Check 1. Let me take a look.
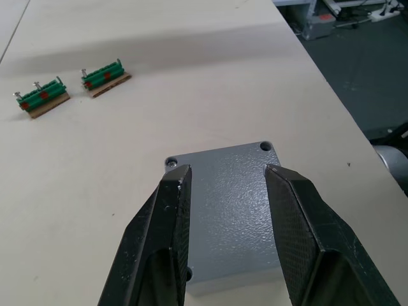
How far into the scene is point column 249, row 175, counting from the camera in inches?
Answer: 5.6 inches from the camera.
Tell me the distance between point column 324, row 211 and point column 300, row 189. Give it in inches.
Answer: About 0.4 inches, straight-line.
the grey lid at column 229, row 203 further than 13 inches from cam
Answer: no
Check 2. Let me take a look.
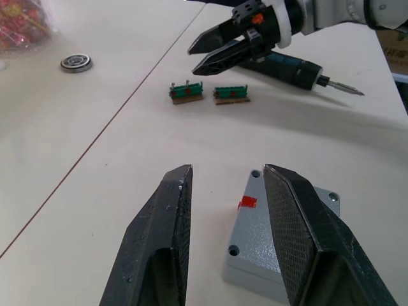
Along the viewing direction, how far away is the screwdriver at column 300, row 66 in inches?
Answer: Close to 14.4 inches.
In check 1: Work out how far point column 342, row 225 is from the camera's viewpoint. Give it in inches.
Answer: Roughly 2.4 inches from the viewpoint.
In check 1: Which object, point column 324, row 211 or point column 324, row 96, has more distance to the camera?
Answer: My answer is point column 324, row 96.
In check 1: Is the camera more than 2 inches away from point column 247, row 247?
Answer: yes
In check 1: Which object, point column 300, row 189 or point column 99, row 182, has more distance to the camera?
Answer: Point column 99, row 182 is more distant.
